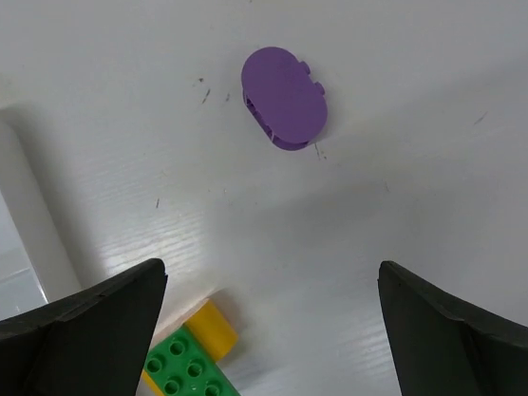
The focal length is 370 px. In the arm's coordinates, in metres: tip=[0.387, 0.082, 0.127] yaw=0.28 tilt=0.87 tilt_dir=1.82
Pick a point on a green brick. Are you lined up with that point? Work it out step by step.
Green brick: pixel (196, 387)
Going straight down, the gripper lands at: (270, 248)
Offset right in the image ≈ -0.042 m
Offset up in the image ≈ -0.076 m
Image right, in the arm's axes = (cos(yaw), sin(yaw)) = (cos(0.28), sin(0.28)) = (0.961, 0.276)
Image up, in the arm's axes = (-sin(yaw), cos(yaw)) = (-0.276, 0.961)
Move = offset right × image right + offset up × image up = -0.042 × (0.961, 0.276) + (-0.076) × (-0.276, 0.961) = (-0.019, -0.085) m
Target = tip + move = (0.387, 0.082) + (-0.019, -0.085) = (0.368, -0.003) m
Length of the move = √((-0.019)² + (-0.085)²) = 0.087 m
Lined up (within 0.02 m)? 0.087 ≥ 0.02, so no
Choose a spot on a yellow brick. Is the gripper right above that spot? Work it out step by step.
Yellow brick: pixel (211, 329)
Going straight down, the gripper lands at: (270, 248)
Offset right in the image ≈ -0.035 m
Offset up in the image ≈ -0.047 m
Image right, in the arm's axes = (cos(yaw), sin(yaw)) = (cos(0.28), sin(0.28)) = (0.961, 0.276)
Image up, in the arm's axes = (-sin(yaw), cos(yaw)) = (-0.276, 0.961)
Move = offset right × image right + offset up × image up = -0.035 × (0.961, 0.276) + (-0.047) × (-0.276, 0.961) = (-0.021, -0.055) m
Target = tip + move = (0.387, 0.082) + (-0.021, -0.055) = (0.366, 0.027) m
Length of the move = √((-0.021)² + (-0.055)²) = 0.059 m
Lined up (within 0.02 m)? 0.059 ≥ 0.02, so no
